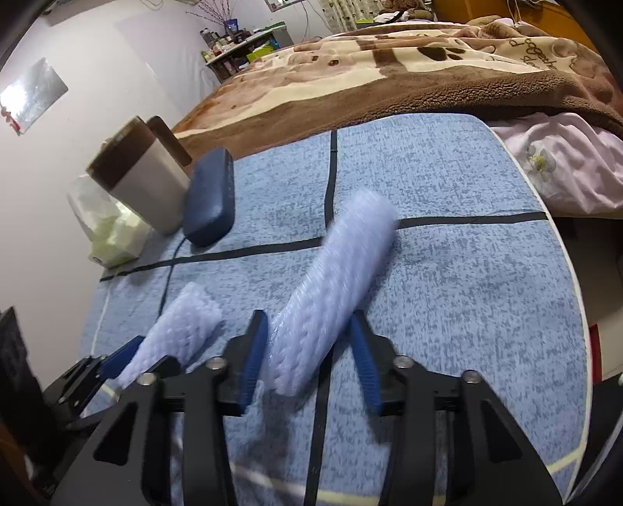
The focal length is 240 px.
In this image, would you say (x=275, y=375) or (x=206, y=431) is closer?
(x=206, y=431)

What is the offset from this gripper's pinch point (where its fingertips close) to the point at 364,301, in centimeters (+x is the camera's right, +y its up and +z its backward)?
(3.0, 1.4, 0.7)

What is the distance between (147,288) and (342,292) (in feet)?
0.69

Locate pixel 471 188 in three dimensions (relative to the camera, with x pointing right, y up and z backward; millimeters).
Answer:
(111, 47, -127)

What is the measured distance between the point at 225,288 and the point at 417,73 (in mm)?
498

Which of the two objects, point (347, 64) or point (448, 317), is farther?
point (347, 64)

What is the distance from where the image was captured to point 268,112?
1.461ft

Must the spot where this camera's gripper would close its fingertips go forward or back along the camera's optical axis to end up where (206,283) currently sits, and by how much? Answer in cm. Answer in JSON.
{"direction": "forward", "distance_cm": 4.9}

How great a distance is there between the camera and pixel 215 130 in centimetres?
50.9

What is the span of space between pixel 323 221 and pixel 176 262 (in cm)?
14.9

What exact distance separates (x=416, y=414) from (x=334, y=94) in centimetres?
49.1

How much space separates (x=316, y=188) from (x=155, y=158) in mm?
186

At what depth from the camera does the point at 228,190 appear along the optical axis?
0.727ft

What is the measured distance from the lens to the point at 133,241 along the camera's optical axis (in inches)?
10.50

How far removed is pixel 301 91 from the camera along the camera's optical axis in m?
0.46

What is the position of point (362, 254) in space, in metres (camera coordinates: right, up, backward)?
(0.029, 0.002, -0.119)

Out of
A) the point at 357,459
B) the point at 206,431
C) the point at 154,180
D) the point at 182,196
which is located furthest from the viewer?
the point at 182,196

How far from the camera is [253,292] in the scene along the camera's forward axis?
155 mm

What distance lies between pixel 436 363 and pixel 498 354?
33 millimetres

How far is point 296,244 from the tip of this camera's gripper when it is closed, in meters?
0.06

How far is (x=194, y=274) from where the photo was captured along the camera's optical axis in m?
0.19

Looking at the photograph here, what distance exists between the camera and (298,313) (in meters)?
0.11

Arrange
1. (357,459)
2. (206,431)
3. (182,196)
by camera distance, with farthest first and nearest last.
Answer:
(182,196) → (357,459) → (206,431)

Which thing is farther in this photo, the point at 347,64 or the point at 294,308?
the point at 347,64

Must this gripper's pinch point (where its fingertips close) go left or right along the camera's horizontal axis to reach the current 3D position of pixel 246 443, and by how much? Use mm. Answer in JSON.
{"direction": "left", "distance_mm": 34}

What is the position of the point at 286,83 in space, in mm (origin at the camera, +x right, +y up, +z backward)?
(-53, 496, -544)

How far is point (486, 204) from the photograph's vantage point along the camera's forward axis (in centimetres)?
11.7
